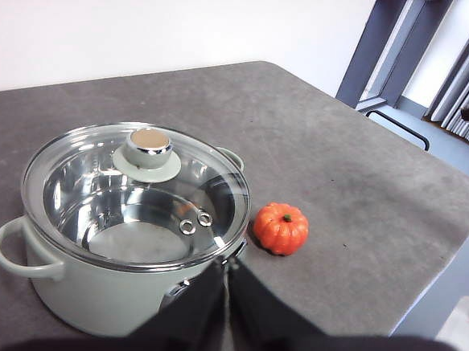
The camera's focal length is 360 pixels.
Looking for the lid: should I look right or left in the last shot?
Left.
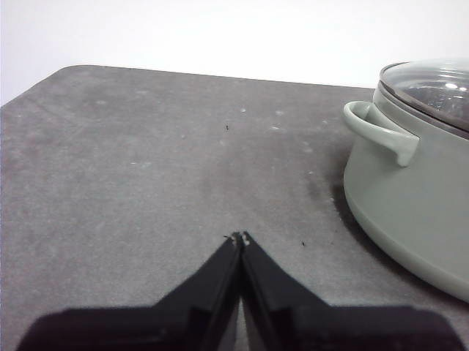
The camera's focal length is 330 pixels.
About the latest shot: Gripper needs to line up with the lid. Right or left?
Right.
